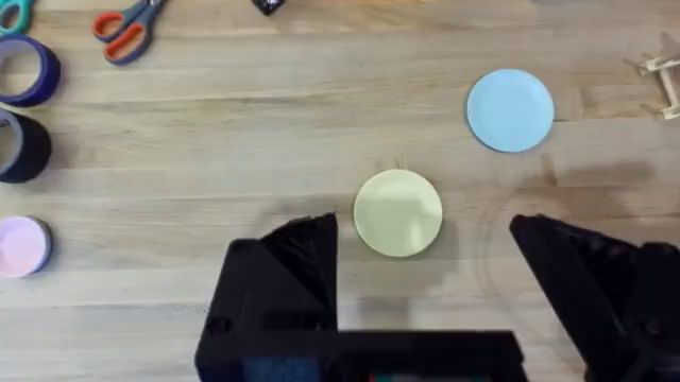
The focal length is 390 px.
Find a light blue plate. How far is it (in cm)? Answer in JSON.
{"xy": [510, 109], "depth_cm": 52.1}
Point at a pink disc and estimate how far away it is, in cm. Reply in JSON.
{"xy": [21, 246], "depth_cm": 50.6}
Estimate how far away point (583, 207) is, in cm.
51.2
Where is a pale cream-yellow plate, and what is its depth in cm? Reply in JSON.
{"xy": [398, 213], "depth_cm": 51.4}
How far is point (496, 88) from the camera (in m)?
0.524
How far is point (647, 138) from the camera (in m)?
0.520
